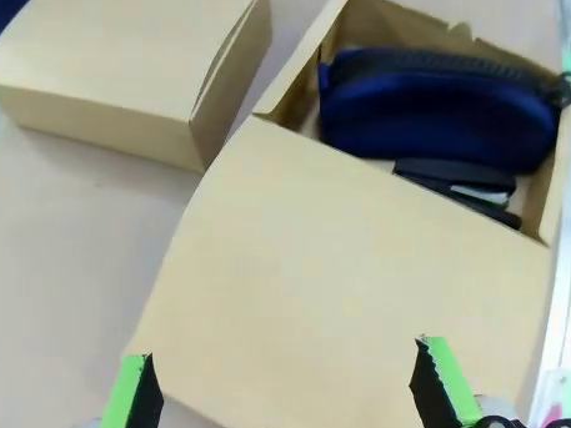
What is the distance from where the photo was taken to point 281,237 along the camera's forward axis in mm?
292

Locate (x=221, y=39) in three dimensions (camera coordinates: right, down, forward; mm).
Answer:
(-51, -146, 355)

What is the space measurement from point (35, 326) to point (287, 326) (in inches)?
9.46

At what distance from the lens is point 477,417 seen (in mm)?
95

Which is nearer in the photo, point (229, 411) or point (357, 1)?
point (229, 411)

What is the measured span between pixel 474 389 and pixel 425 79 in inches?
9.12

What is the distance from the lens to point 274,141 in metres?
0.32

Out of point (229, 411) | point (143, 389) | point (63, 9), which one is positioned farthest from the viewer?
point (63, 9)

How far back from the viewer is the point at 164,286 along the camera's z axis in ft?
0.93

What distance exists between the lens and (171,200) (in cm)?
39.7

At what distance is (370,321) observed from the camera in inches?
10.53

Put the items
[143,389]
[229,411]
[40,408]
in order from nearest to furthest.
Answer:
[143,389], [229,411], [40,408]

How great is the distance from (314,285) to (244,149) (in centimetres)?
10.9

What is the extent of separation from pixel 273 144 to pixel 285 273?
0.10m

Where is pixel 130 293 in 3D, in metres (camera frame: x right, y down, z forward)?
(-0.131, 0.067, 0.364)

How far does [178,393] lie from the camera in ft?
0.85

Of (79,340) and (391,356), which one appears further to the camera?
(79,340)

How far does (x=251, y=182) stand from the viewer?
308 millimetres

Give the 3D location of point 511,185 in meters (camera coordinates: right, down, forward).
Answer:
(0.208, -0.029, 0.382)

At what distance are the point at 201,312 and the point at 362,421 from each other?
0.12 metres

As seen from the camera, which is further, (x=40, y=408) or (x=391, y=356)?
(x=40, y=408)

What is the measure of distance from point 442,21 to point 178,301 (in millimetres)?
337

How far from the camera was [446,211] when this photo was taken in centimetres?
29.7
